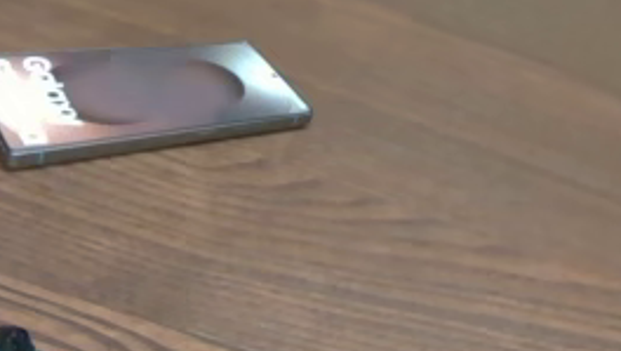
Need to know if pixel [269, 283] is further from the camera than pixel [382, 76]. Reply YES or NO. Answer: NO.
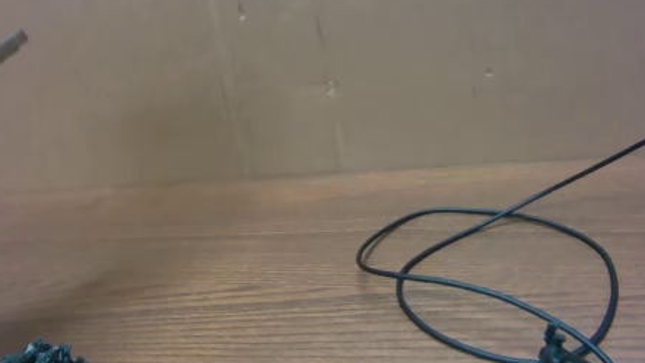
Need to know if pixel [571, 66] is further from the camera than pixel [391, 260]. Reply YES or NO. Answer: YES.
